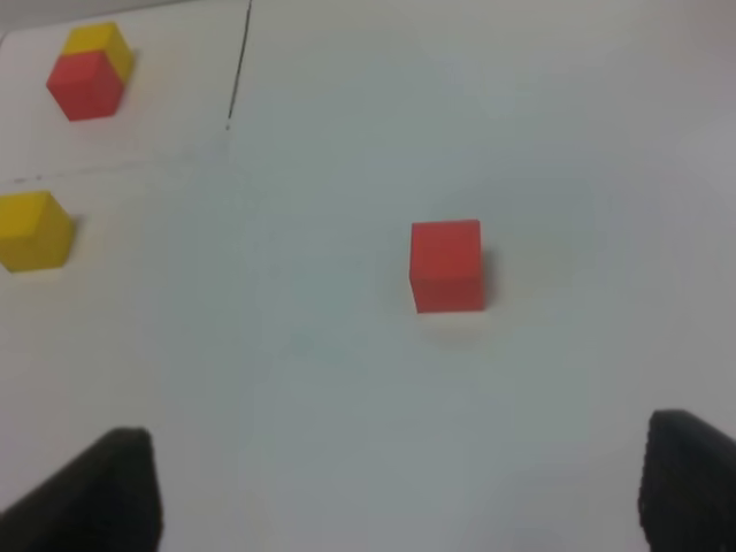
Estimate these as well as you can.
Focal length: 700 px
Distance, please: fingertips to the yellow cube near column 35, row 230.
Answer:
Approximately 42.2 cm.
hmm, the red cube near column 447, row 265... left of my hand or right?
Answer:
Right.
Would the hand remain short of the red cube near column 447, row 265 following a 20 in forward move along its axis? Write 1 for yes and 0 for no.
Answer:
0
